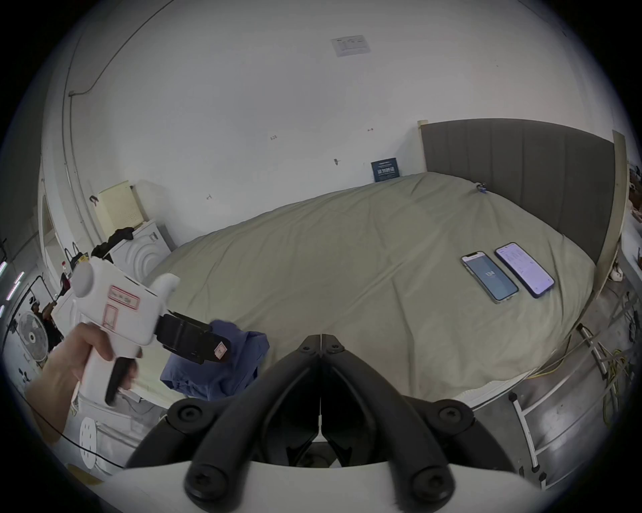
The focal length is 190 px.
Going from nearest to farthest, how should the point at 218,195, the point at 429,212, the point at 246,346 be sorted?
the point at 246,346, the point at 429,212, the point at 218,195

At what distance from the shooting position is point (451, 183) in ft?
2.098

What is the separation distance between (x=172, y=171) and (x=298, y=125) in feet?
3.513

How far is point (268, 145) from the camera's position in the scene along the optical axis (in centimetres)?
107.4

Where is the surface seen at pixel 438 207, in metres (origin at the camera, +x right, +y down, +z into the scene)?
(0.390, -0.165, 0.544)

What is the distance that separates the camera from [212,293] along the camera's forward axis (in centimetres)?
53.9

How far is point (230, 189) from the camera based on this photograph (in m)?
1.228

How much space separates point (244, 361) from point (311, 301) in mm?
185

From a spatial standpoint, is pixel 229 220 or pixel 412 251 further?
pixel 229 220

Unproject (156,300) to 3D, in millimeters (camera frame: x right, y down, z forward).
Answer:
(-224, 60, 191)

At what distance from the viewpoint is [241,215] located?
133.1 centimetres

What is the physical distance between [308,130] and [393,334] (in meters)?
1.204

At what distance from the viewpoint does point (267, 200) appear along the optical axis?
1.274m

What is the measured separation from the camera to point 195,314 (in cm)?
46.7

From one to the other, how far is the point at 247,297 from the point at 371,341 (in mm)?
337

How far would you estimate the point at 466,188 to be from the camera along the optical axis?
1.785 feet

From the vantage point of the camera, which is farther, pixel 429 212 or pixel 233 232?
pixel 233 232

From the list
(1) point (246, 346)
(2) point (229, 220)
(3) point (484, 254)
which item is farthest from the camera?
(2) point (229, 220)

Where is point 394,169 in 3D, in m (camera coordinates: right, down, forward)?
(0.490, -0.583, 1.129)

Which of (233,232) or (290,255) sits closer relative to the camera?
(290,255)

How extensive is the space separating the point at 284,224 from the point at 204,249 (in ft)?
1.749

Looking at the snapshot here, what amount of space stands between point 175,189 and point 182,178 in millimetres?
126

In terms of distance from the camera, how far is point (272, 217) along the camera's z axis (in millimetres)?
1040
